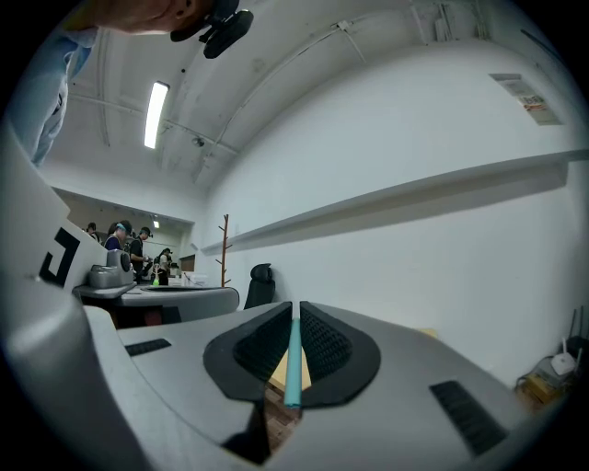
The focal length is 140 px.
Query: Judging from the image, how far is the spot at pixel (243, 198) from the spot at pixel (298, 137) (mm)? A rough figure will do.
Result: Somewhere around 973 mm.
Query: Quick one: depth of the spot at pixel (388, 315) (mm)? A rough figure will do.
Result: Roughly 644 mm.
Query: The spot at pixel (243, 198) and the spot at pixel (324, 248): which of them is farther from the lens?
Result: The spot at pixel (243, 198).
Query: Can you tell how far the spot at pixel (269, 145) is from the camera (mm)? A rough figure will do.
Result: Looks like 1532 mm.
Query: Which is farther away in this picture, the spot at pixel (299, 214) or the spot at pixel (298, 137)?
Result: The more distant is the spot at pixel (298, 137).
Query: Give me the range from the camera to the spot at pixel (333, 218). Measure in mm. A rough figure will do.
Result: About 995 mm.
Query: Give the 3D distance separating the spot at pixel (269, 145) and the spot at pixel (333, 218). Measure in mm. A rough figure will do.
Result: About 1265 mm.
